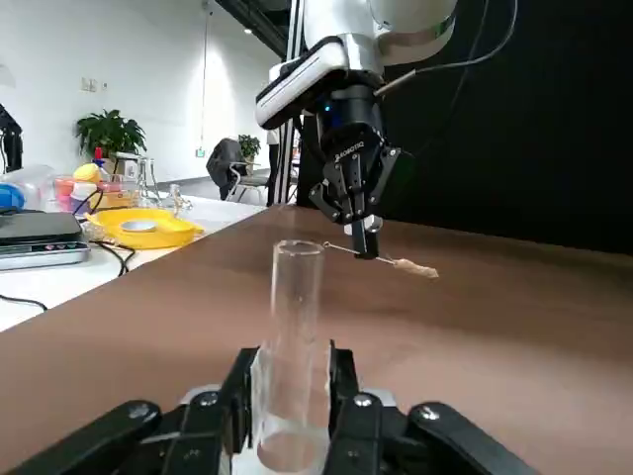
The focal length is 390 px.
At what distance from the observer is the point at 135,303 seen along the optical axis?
471 mm

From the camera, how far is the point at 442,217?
1218mm

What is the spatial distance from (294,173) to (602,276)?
893mm

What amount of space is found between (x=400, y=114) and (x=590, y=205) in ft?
2.031

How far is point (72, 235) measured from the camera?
615 millimetres

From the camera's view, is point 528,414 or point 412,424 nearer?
point 412,424

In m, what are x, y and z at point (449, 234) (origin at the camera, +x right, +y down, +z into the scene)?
(0.386, -0.026, 1.128)

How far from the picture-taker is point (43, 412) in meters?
0.281

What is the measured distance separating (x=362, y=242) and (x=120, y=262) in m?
0.414

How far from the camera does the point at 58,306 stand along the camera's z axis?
1.442 ft

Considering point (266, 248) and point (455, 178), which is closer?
point (266, 248)

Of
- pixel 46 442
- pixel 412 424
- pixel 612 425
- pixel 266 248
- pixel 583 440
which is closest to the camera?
pixel 412 424

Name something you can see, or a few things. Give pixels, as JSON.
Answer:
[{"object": "glass tube", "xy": [294, 351]}]

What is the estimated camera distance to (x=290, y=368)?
5.48 inches

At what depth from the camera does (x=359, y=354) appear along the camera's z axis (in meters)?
0.413

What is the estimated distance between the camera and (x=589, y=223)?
3.683 feet

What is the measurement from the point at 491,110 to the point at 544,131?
0.162 metres

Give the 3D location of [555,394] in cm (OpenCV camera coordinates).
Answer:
(23.6, 15.1, 37.8)
